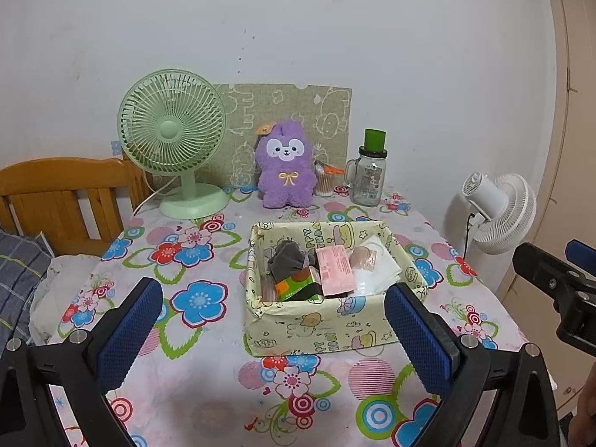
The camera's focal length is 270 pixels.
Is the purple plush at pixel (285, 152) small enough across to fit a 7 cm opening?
no

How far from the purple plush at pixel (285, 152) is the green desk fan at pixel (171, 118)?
27.9 cm

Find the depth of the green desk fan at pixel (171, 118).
43.9 cm

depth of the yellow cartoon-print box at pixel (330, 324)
24.8 cm

